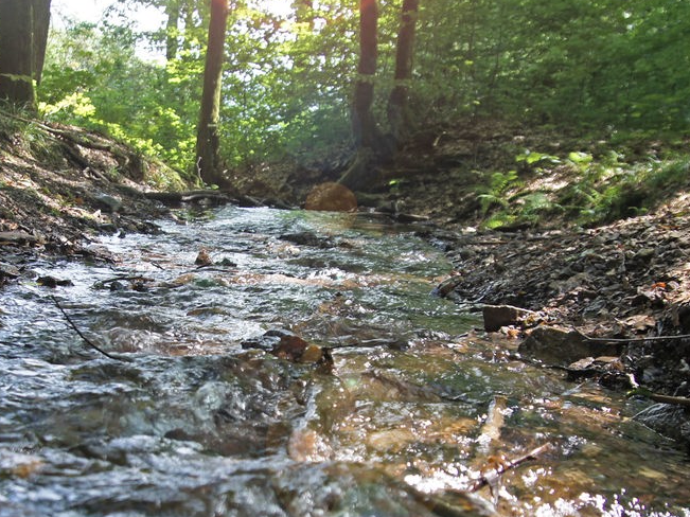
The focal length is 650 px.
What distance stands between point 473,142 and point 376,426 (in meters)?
12.2

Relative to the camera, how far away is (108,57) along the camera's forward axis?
76.9 feet

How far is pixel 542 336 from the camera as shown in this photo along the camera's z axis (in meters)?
3.78

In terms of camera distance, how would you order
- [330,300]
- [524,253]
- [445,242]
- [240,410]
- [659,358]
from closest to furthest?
[240,410], [659,358], [330,300], [524,253], [445,242]

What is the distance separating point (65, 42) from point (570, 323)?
74.9ft

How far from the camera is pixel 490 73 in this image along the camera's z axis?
50.3ft

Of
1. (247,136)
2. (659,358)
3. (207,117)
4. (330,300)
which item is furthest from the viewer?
(247,136)

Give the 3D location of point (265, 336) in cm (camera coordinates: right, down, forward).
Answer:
(-46, 45, 371)

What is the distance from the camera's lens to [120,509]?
182 cm

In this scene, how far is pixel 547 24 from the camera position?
1404 centimetres

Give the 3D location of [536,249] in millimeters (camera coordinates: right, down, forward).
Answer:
(1864, -81, 6307)

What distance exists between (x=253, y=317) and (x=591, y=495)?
258 cm

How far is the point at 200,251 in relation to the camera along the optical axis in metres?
6.49

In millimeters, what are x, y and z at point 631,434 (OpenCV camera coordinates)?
(1214, 751, 2726)

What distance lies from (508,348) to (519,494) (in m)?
1.80

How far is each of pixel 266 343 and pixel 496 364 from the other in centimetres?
128

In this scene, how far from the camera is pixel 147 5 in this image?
75.3 feet

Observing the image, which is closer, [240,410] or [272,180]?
[240,410]

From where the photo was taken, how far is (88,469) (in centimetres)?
203

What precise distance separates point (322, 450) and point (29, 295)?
8.84 feet

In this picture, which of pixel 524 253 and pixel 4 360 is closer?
pixel 4 360

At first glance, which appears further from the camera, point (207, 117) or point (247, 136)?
point (247, 136)

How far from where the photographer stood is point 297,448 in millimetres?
2356
